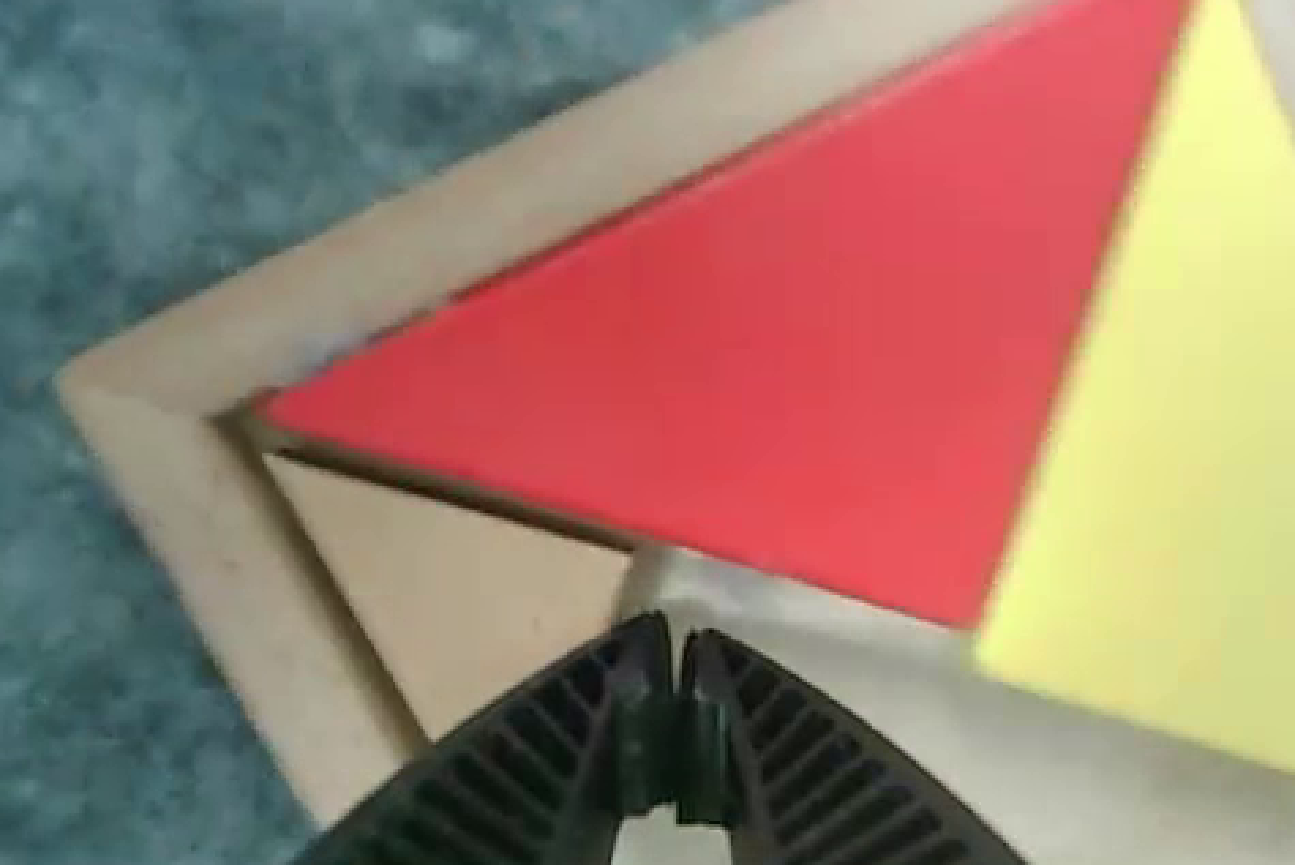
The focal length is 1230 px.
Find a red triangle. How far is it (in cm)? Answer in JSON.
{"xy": [786, 369], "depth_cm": 11.8}
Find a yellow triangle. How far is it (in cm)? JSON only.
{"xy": [1241, 571], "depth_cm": 12.5}
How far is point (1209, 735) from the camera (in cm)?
12.6
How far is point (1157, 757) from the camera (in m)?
0.129
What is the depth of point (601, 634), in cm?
12.0
